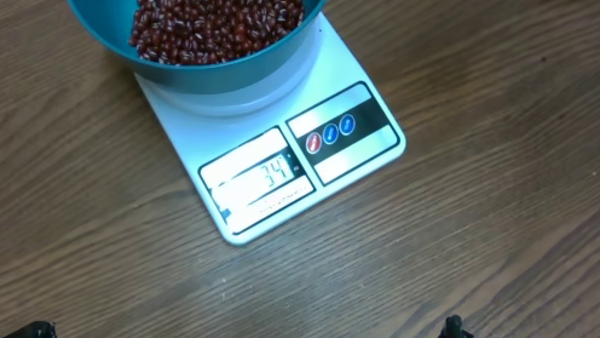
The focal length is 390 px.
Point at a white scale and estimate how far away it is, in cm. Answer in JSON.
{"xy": [277, 142], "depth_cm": 28.5}
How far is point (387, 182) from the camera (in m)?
0.295
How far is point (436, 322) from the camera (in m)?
0.271
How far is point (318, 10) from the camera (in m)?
0.216
